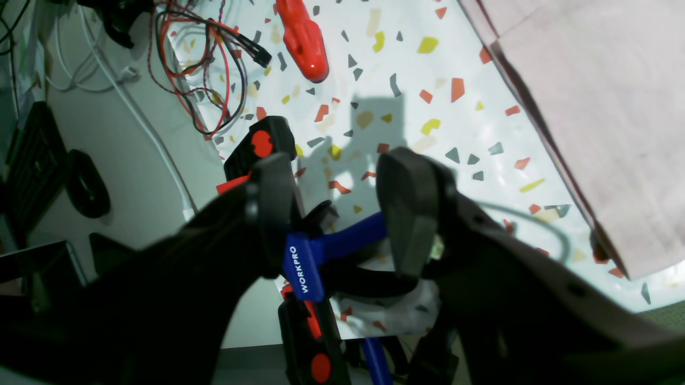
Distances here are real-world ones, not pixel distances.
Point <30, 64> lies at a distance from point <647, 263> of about eight hundred twenty-five millimetres.
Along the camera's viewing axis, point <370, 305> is two hundred forty-three millimetres out.
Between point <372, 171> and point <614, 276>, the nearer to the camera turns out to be point <614, 276>.
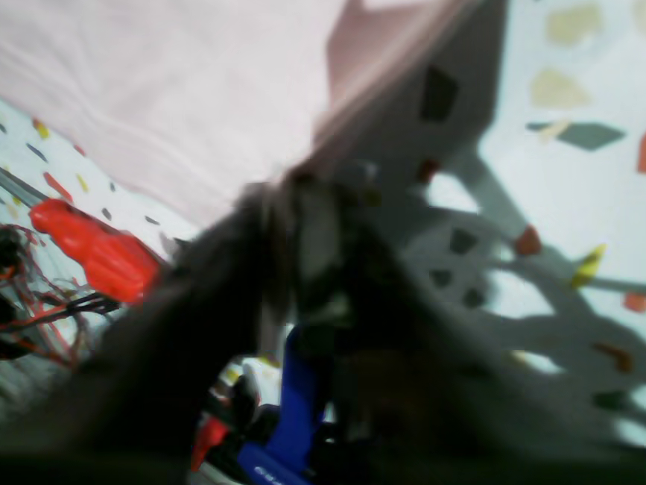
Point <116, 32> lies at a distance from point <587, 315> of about one hundred fifty-eight millimetres.
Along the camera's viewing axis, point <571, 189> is ninety-two millimetres out.
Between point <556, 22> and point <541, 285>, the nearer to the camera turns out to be point <556, 22>.
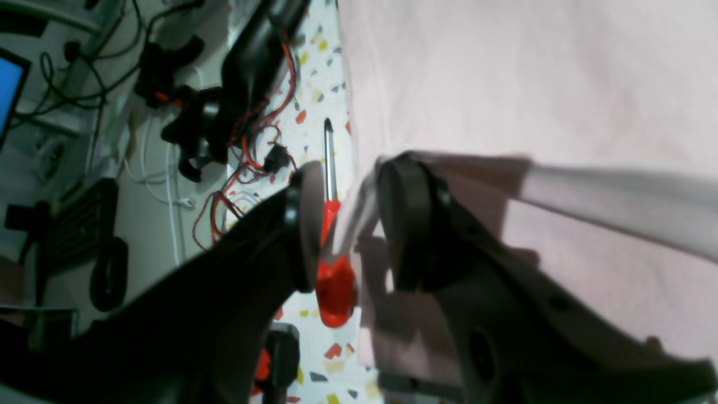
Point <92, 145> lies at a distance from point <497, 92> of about eight hundred eighty-five millimetres.
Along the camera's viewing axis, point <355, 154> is two hundred thirty-four millimetres out.
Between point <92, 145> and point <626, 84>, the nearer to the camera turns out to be point <626, 84>.
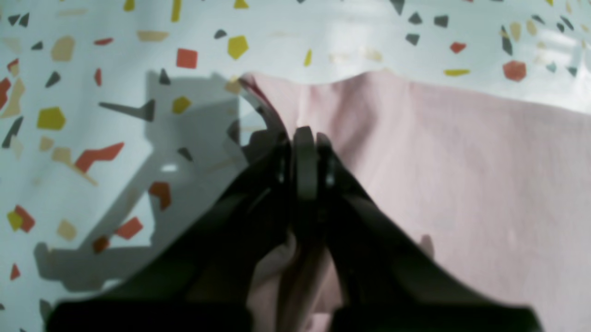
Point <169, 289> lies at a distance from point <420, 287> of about fifty-one millimetres.
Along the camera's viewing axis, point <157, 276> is fifty-two millimetres out.
